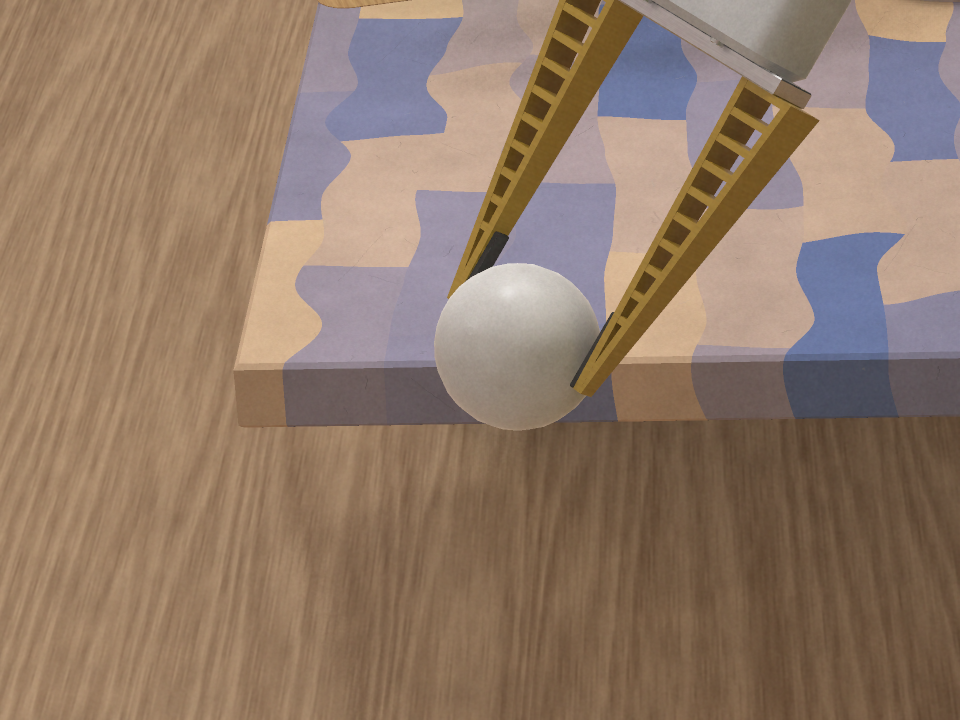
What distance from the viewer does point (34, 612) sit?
7.959 feet

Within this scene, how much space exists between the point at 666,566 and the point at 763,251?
1059mm

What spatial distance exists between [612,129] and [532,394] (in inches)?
16.86

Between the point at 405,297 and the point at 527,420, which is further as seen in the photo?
the point at 405,297

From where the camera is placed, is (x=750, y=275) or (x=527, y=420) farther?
(x=750, y=275)

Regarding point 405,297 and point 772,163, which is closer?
point 772,163

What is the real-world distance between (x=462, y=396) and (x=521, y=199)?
7.4 centimetres

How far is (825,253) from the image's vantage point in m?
1.40

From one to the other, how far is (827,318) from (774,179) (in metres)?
0.13

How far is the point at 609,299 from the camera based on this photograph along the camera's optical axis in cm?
137.0

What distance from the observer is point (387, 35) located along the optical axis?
63.95 inches

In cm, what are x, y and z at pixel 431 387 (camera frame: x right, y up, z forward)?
(-1.9, -1.1, 133.4)

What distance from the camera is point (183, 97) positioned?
3.23 m

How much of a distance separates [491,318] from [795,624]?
1298mm

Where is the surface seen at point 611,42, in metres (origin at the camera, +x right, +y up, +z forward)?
(0.045, 0.108, 1.132)

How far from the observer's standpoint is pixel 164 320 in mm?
2820

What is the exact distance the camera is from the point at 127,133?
3160mm

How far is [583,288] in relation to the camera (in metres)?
1.38

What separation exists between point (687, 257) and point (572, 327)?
0.05 metres

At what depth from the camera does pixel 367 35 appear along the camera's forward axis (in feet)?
5.33

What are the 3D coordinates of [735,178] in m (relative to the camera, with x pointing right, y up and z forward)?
(0.083, 0.059, 1.083)
